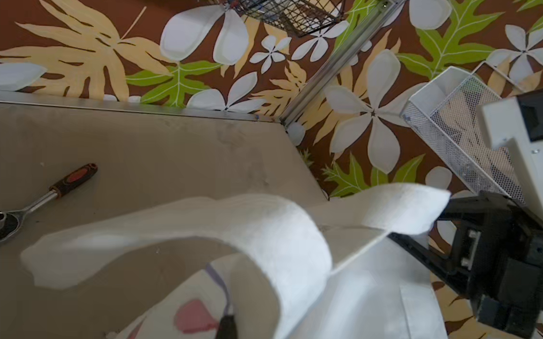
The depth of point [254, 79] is 73 cm.
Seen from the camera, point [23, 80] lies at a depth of 44 cm.
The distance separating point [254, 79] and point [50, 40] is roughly 41 cm.
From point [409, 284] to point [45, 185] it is 41 cm.
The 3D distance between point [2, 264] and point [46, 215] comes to 7 cm.
